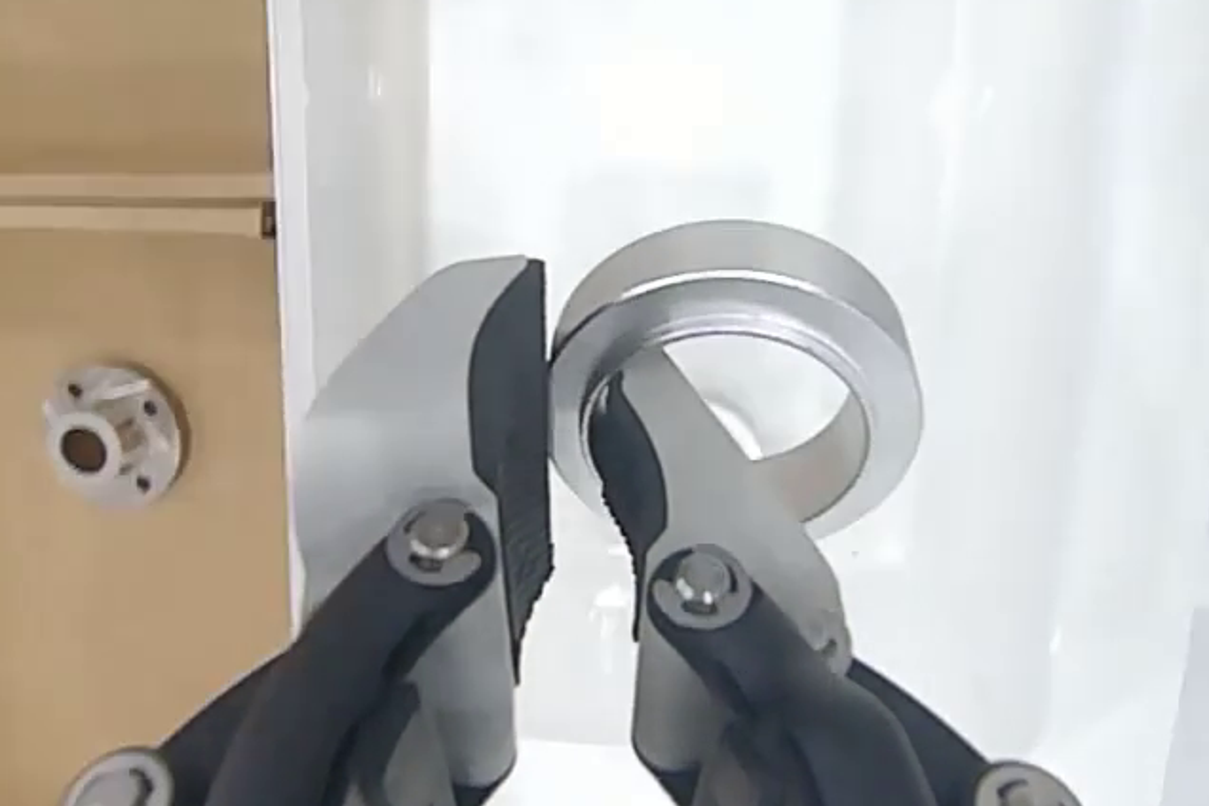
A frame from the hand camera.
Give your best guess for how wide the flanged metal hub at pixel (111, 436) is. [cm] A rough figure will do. It's about 5 cm across.
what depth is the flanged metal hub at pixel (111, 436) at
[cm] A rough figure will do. Its depth is about 32 cm.
